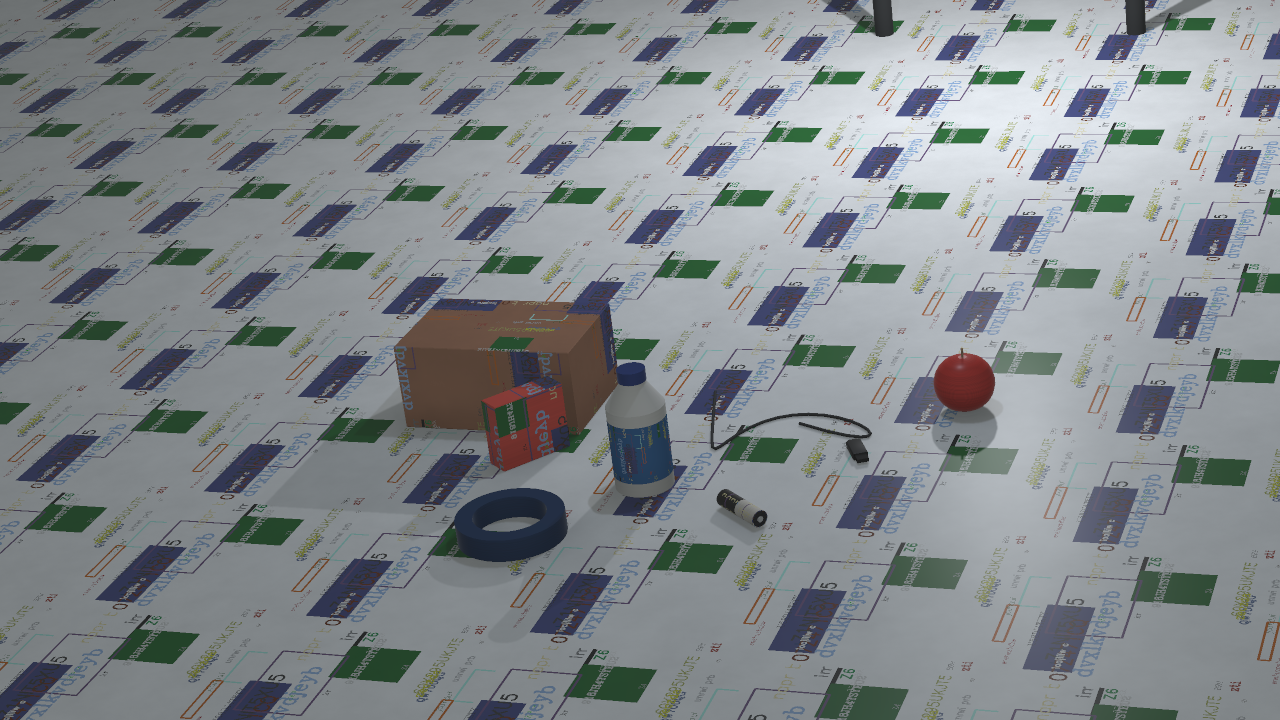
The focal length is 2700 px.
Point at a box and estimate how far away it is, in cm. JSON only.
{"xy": [525, 423], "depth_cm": 286.4}
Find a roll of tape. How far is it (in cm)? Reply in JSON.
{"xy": [516, 539], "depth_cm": 267.3}
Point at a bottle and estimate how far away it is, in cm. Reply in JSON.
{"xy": [638, 435], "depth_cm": 274.7}
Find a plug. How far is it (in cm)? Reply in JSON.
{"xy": [857, 450], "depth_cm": 280.0}
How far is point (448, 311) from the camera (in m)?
3.031
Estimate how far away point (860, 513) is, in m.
2.689
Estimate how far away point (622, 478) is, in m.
2.776
